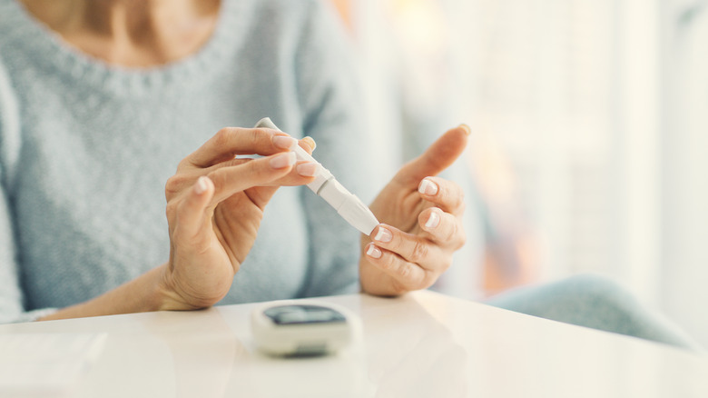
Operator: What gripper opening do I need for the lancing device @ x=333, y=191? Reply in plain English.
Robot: 1.4 cm wide.
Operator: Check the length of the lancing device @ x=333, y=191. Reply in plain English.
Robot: It comes to about 9.8 cm.
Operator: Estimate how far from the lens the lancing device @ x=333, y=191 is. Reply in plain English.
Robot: Somewhere near 45.0 cm.
